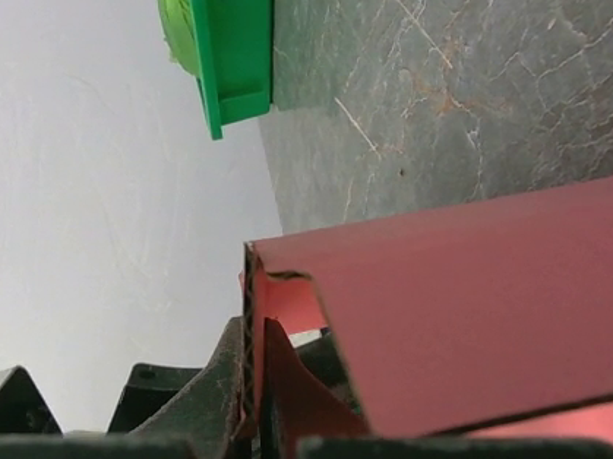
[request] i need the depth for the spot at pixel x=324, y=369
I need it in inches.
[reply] The camera sees the spot at pixel x=324, y=369 at a depth of 9 in.
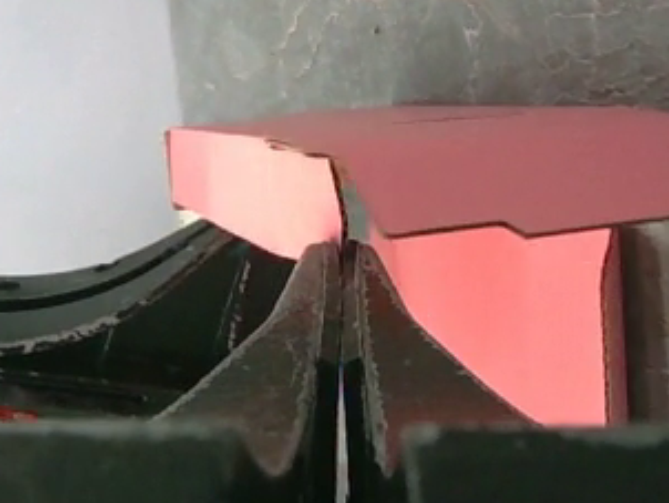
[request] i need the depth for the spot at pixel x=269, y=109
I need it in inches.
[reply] The camera sees the spot at pixel x=269, y=109 at a depth of 18 in.
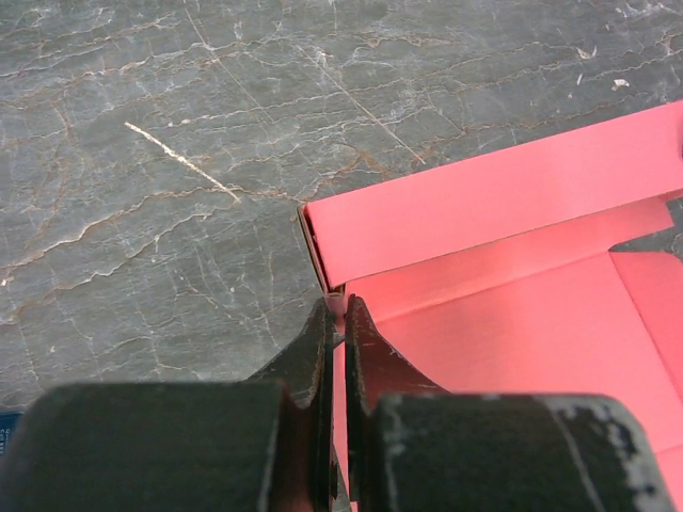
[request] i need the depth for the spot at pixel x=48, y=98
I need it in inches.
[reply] The camera sees the spot at pixel x=48, y=98 at a depth of 8 in.
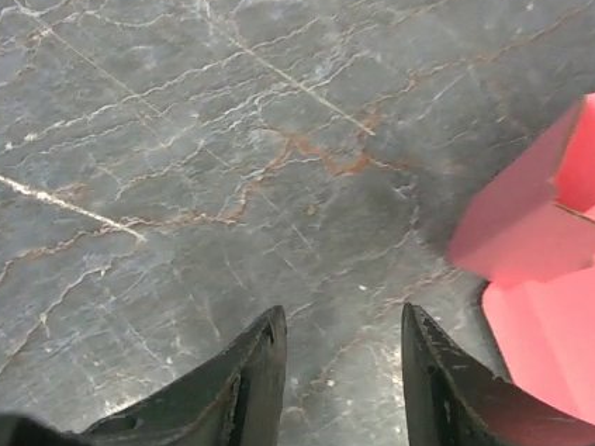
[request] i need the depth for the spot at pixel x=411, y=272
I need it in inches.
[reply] The camera sees the spot at pixel x=411, y=272 at a depth of 8 in.
